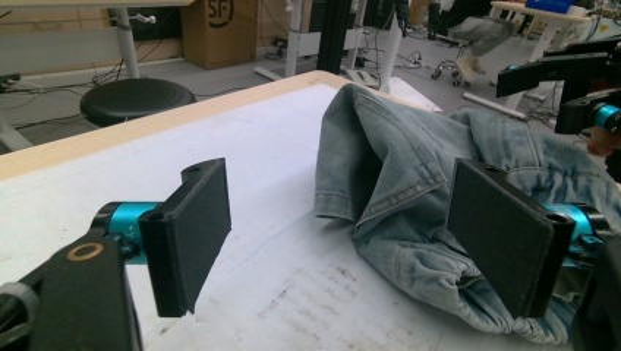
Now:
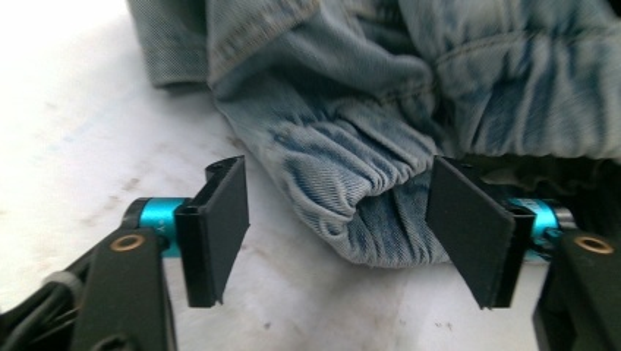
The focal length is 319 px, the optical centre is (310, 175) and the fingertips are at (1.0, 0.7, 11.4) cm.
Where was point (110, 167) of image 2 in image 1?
[269, 281]
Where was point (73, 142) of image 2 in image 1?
[248, 262]
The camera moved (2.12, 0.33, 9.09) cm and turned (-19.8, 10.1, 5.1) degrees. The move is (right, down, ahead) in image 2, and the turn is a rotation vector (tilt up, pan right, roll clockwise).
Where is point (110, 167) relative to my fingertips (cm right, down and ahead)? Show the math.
Match in image 1: (269, 281)
Lens distortion: small
Without the rotation = (269, 281) rotated by (19.8, -10.1, -5.1) degrees = (218, 174)
Shift in x = 218 − 110 = 108 px
Pixels from centre = 218 − 310 = -92 px
Depth = (focal length × move right − pixels from centre × move ahead) / shift = (319 × 2.12 − (-92) × 9.09) / 108 = (676.28 − (-836.28)) / 108 = 1512.56 / 108 = 14.0 cm
Right of the camera = (x − centre x) × depth / focal length = (110 − 310) × 14.0 / 319 = -8.8 cm
Down from the camera = (y − centre y) × depth / focal length = (167 − 175) × 14.0 / 319 = -0.4 cm
From the fingertips = (right, down, depth) − fingertips = (-8.8, -0.4, 14.0) − (1.0, 0.7, 11.4) = (-9.8, -1.1, 2.6) cm
Between the fingers? no
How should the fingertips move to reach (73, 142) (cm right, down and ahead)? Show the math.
Match in image 1: (248, 262)
Lens distortion: small
Without the rotation = (248, 262) rotated by (19.8, -10.1, -5.1) degrees = (193, 159)
Shift in x = 193 − 73 = 120 px
Pixels from centre = 193 − 310 = -117 px
Depth = (focal length × move right − pixels from centre × move ahead) / shift = (319 × 2.12 − (-117) × 9.09) / 120 = (676.28 − (-1063.53)) / 120 = 1739.81 / 120 = 14.5 cm
Right of the camera = (x − centre x) × depth / focal length = (73 − 310) × 14.5 / 319 = -10.8 cm
Down from the camera = (y − centre y) × depth / focal length = (142 − 175) × 14.5 / 319 = -1.5 cm
From the fingertips = (right, down, depth) − fingertips = (-10.8, -1.5, 14.5) − (1.0, 0.7, 11.4) = (-11.8, -2.2, 3.1) cm
Between the fingers? no
